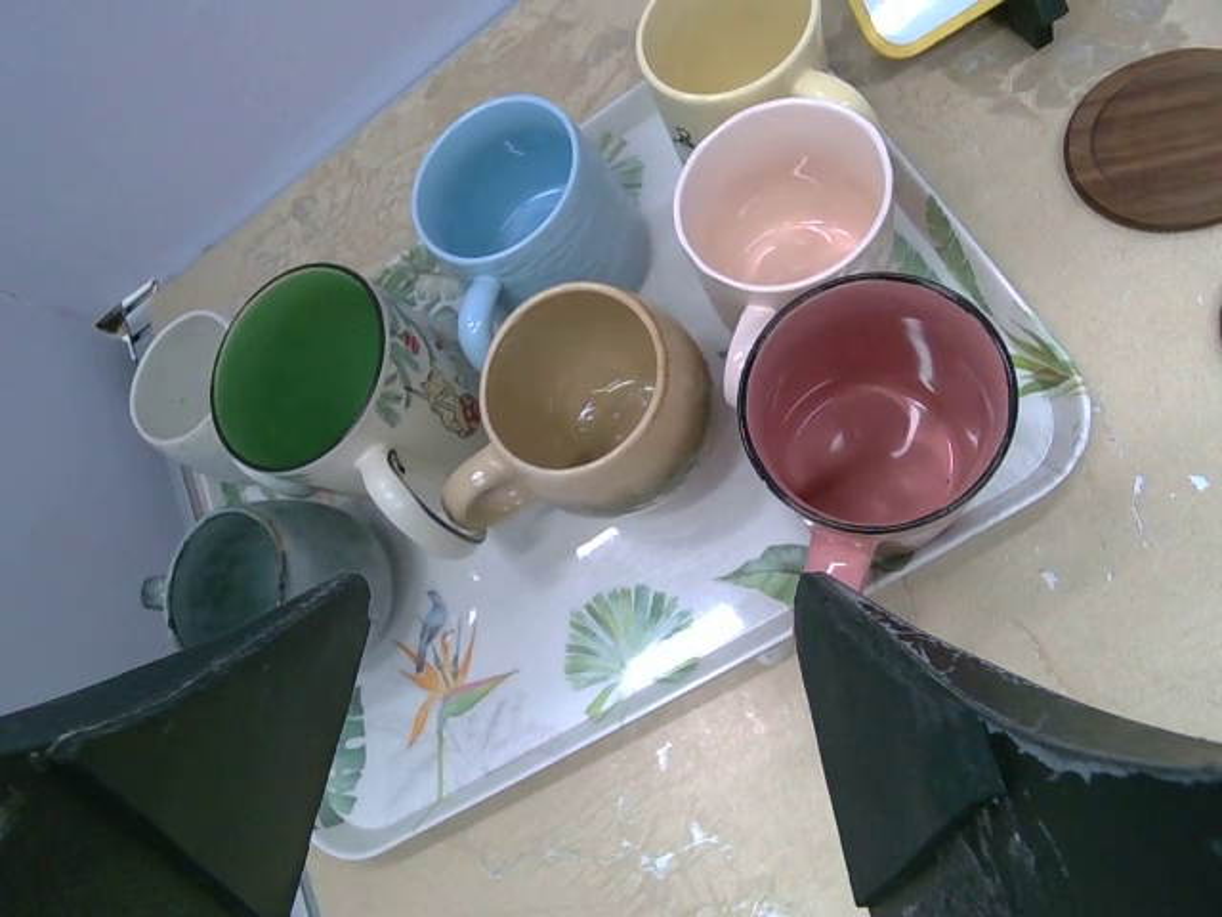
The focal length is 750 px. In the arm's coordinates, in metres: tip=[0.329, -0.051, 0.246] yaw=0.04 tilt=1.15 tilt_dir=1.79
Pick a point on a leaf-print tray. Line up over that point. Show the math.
Leaf-print tray: pixel (579, 621)
Where the gripper would land: (767, 641)
Gap right in the picture ~ -0.098 m
Gap up in the picture ~ 0.013 m
Picture right, in the arm's axes = (cos(yaw), sin(yaw)) = (cos(0.04), sin(0.04)) = (0.999, 0.040)
Picture up, in the arm's axes = (-sin(yaw), cos(yaw)) = (-0.040, 0.999)
Move = gap right * picture right + gap up * picture up = -0.098 * (0.999, 0.040) + 0.013 * (-0.040, 0.999) = (-0.098, 0.009) m
Target = tip + move = (0.329, -0.051) + (-0.098, 0.009) = (0.231, -0.042) m
Length of the move = sqrt((-0.098)**2 + 0.009**2) = 0.098 m
Lined up to begin with (within 0.02 m)? 0.098 >= 0.02, so no
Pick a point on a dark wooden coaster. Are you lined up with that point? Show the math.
Dark wooden coaster: pixel (1142, 138)
Where the gripper would land: (767, 641)
Gap right in the picture ~ 0.186 m
Gap up in the picture ~ 0.221 m
Picture right, in the arm's axes = (cos(yaw), sin(yaw)) = (cos(0.04), sin(0.04)) = (0.999, 0.040)
Picture up, in the arm's axes = (-sin(yaw), cos(yaw)) = (-0.040, 0.999)
Move = gap right * picture right + gap up * picture up = 0.186 * (0.999, 0.040) + 0.221 * (-0.040, 0.999) = (0.177, 0.228) m
Target = tip + move = (0.329, -0.051) + (0.177, 0.228) = (0.506, 0.177) m
Length of the move = sqrt(0.177**2 + 0.228**2) = 0.289 m
Lined up (within 0.02 m)? 0.289 >= 0.02, so no
